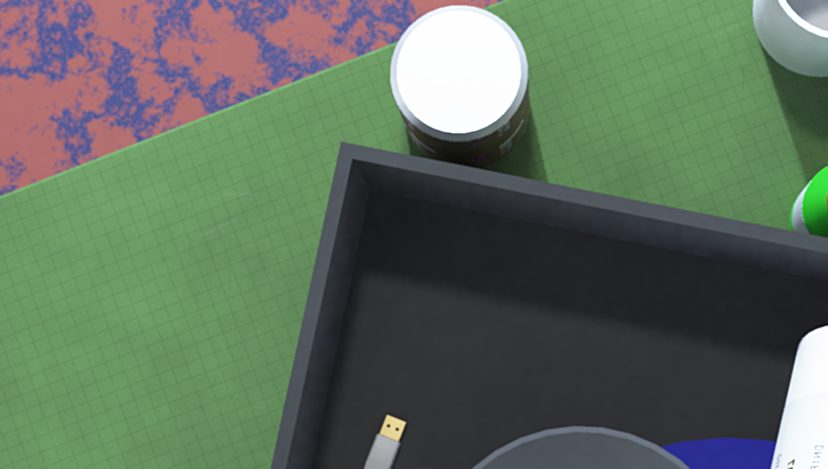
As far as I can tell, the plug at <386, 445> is 4.0ft from the camera.
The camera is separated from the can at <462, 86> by 3.8ft.
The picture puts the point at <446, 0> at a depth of 7.1ft.
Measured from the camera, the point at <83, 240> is 4.2ft away.
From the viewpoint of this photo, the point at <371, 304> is 4.1ft away.
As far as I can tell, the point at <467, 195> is 3.9ft from the camera.
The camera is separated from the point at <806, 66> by 4.0ft.
